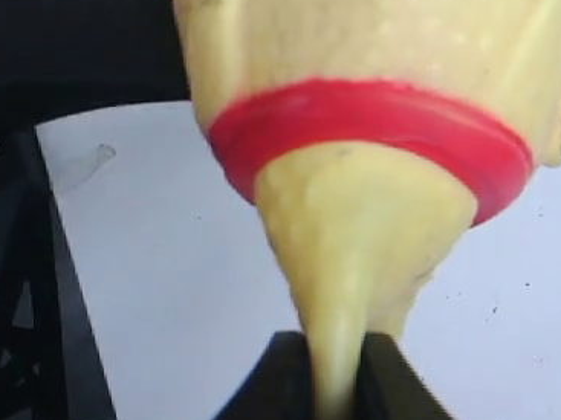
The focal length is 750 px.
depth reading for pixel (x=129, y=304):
16in
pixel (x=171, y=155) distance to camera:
17in
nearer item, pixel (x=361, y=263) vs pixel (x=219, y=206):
Pixel (x=361, y=263)
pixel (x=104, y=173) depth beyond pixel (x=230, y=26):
13in
